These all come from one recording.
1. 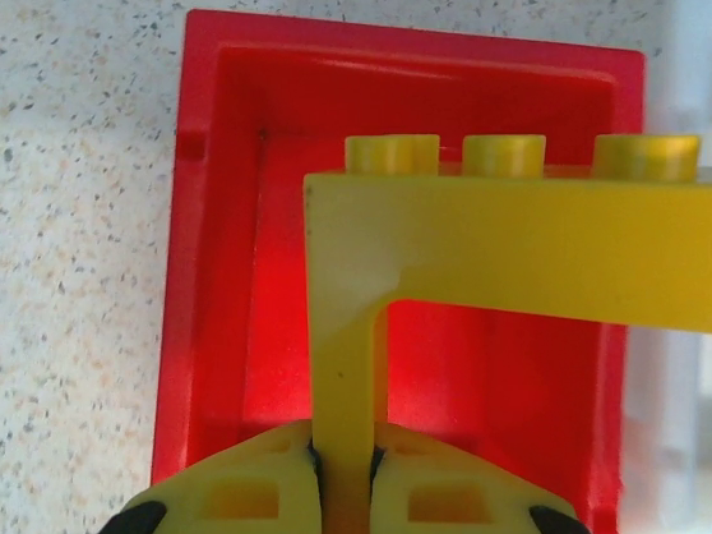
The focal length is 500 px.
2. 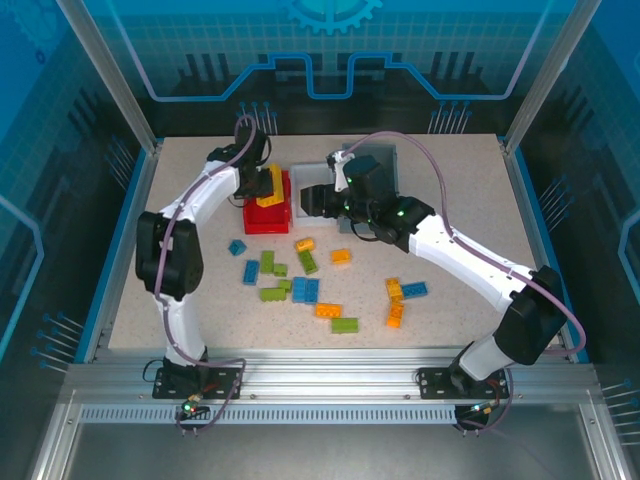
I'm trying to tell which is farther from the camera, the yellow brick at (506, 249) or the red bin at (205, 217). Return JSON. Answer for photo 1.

{"answer": "red bin"}

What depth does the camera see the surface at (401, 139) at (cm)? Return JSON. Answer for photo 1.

{"answer_cm": 6.6}

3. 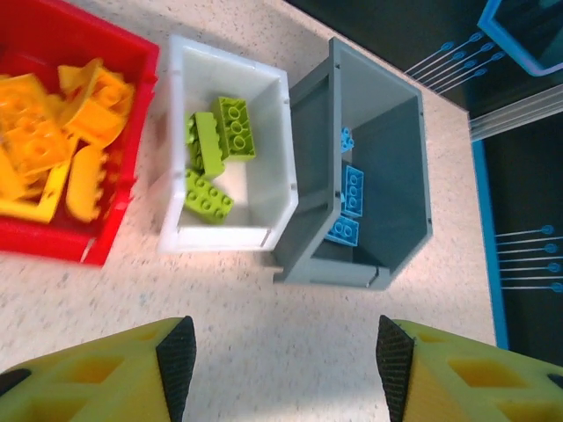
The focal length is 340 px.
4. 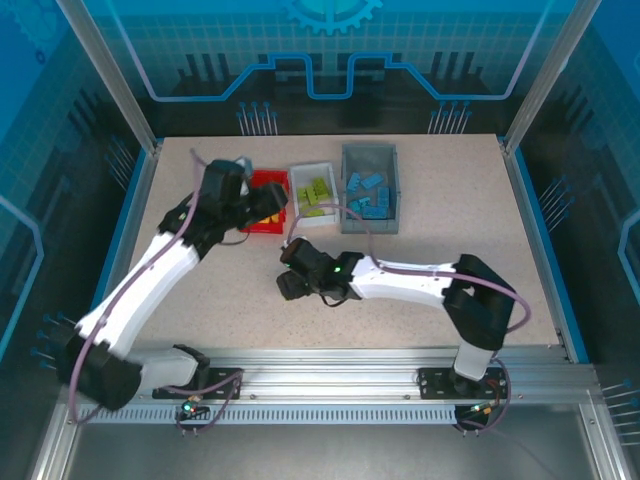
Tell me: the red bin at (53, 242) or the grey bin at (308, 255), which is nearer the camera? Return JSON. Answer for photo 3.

{"answer": "red bin"}

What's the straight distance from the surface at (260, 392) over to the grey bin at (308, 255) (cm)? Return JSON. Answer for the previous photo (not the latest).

{"answer_cm": 15.4}

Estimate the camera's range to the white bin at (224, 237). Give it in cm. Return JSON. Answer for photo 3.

{"answer_cm": 31.9}

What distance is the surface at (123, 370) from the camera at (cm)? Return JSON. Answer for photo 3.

{"answer_cm": 6.3}

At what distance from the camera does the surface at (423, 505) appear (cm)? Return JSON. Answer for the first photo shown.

{"answer_cm": 6.5}

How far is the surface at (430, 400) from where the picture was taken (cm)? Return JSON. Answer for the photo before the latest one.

{"answer_cm": 6.4}

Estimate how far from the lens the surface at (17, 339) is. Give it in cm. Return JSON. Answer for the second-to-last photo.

{"answer_cm": 25.0}

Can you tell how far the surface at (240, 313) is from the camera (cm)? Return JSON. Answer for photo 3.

{"answer_cm": 35.6}

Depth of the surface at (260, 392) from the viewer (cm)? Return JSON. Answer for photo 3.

{"answer_cm": 35.1}

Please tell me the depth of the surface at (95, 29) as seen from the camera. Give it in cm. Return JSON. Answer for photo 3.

{"answer_cm": 25.2}

